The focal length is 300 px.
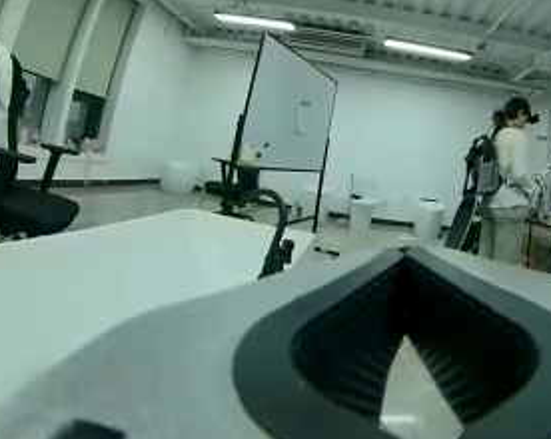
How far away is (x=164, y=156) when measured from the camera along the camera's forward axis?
550.8cm

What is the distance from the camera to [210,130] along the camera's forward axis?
5307 mm

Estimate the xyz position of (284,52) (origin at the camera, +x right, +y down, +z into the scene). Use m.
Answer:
(-0.001, -1.153, 1.976)

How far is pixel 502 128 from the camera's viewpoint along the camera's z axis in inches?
59.38

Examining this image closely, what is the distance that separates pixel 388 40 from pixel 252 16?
188.6cm

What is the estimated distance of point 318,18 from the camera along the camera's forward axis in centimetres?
364.2

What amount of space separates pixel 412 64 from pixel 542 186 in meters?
3.514

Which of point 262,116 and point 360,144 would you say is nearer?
point 262,116

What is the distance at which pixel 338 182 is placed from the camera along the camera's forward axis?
15.910 feet

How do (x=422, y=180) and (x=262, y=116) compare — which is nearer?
(x=262, y=116)

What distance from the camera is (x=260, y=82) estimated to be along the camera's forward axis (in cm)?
187.9

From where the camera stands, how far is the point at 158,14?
4.130 m

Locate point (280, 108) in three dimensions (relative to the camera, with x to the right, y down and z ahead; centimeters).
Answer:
(0.5, -77.5, 213.0)

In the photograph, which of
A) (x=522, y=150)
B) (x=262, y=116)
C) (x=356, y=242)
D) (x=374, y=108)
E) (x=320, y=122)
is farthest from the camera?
(x=374, y=108)

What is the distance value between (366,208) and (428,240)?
99.5cm

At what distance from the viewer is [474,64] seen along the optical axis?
3583 mm

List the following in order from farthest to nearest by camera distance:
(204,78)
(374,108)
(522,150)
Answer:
(204,78)
(374,108)
(522,150)

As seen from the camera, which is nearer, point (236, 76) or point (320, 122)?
point (320, 122)

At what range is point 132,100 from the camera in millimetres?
4414

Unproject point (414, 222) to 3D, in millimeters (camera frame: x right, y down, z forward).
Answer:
(2145, 146, 4606)

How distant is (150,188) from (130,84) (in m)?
1.599

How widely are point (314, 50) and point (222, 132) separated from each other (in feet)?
6.836

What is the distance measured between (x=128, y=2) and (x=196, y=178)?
2.829 metres
